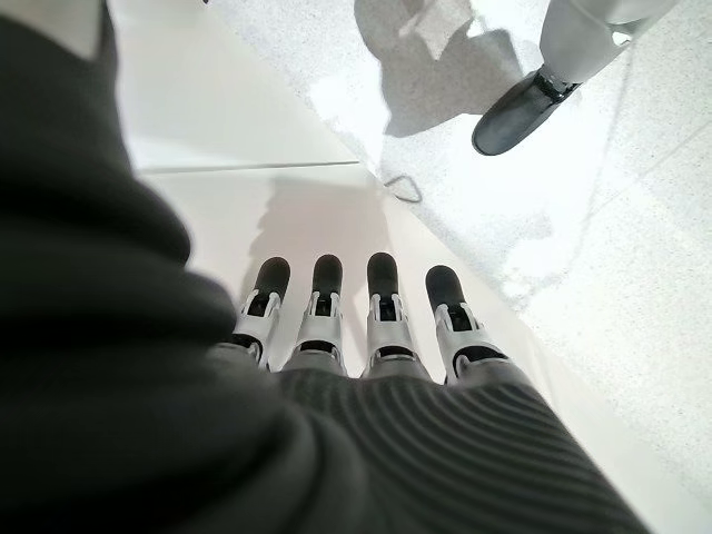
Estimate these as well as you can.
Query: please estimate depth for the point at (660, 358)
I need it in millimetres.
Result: The point at (660, 358) sits about 512 millimetres away.
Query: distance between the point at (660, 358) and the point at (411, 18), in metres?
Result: Approximately 0.650 metres.
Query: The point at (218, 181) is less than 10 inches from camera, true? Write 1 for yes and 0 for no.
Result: 1
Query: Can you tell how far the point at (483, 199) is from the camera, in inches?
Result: Maybe 20.6 inches.
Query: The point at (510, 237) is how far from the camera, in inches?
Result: Looks like 20.8 inches.
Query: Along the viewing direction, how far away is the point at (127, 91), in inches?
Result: It's roughly 7.5 inches from the lens.
